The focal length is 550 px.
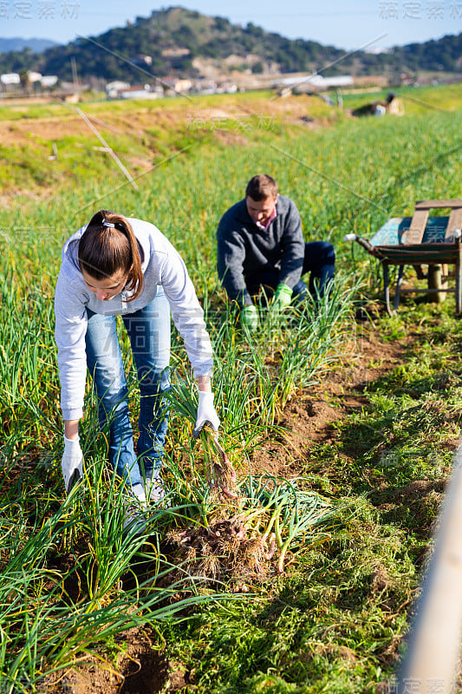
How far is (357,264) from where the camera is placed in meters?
4.47

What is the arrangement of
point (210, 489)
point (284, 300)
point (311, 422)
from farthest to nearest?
point (284, 300) > point (311, 422) > point (210, 489)

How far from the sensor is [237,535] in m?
1.83

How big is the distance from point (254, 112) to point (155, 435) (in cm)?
1385

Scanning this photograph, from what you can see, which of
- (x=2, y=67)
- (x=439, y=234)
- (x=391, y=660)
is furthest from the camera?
(x=2, y=67)

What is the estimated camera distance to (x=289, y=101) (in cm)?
2345

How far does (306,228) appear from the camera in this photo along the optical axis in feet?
16.0

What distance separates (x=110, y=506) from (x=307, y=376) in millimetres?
1393

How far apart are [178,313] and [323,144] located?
11.2 meters

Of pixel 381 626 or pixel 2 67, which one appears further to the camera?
pixel 2 67

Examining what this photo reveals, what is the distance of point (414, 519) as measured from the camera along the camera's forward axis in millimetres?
1994

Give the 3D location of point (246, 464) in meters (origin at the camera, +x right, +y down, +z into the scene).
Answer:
(0.07, 0.50, 2.37)

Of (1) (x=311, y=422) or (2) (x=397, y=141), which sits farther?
(2) (x=397, y=141)

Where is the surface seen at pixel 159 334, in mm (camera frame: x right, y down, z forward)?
(-278, -49, 2131)

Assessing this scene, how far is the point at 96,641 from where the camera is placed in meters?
1.60

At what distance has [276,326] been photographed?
3234 millimetres

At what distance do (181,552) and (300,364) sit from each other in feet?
4.20

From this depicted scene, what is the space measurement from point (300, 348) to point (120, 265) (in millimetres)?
1422

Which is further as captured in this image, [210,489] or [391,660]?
[210,489]

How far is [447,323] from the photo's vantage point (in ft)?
12.5

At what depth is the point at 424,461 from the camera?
2.29 meters

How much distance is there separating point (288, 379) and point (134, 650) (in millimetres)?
1495

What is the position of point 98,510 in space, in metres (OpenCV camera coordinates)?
(-0.42, 0.52, 1.75)
